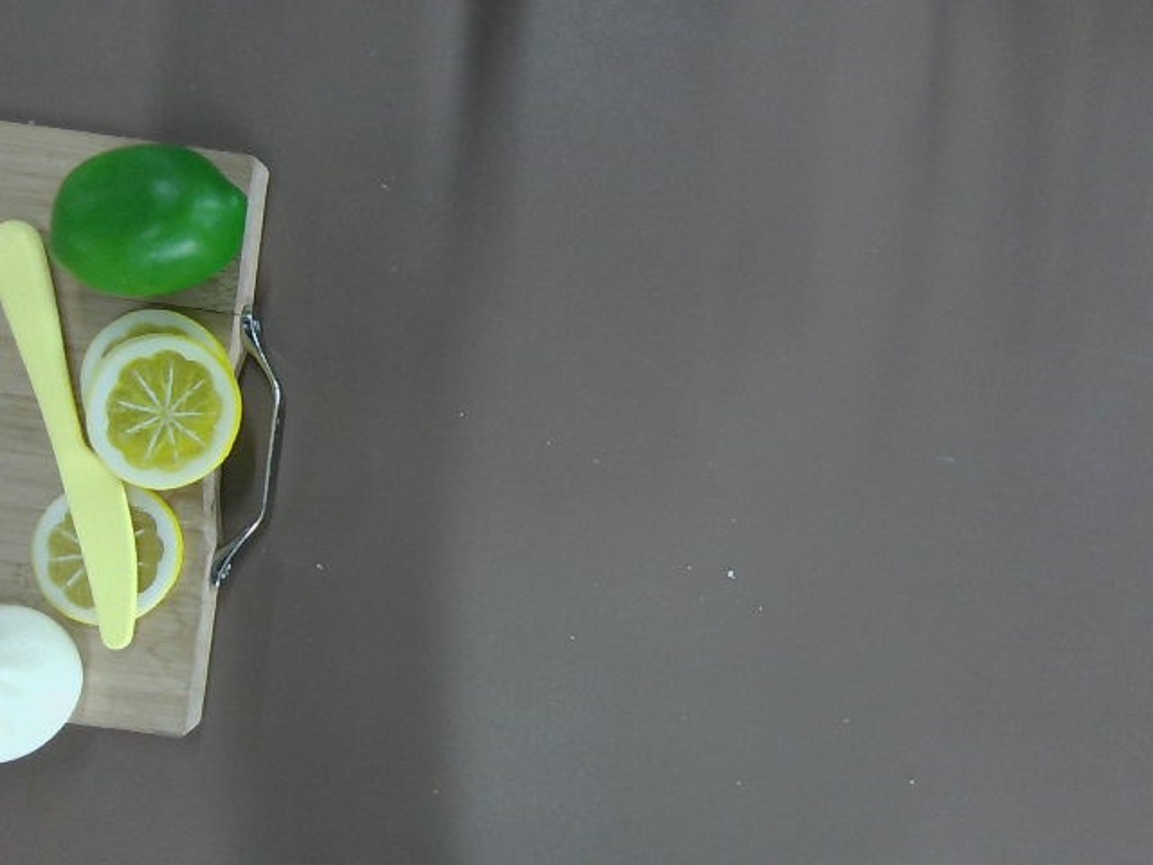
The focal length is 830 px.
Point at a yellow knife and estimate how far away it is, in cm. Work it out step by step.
Position in the image: (98, 503)
Opposite edges: (10, 222), (132, 629)
Apparent size = √((132 - 10)² + (629 - 222)²) = 425 px
Actual size ≈ 16.7 cm
Depth = focal length × actual size / apparent size = 830 × 16.7 / 425 = 32.6 cm
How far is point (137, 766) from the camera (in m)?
0.355
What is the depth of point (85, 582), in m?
0.330
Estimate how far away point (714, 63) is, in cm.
35.8
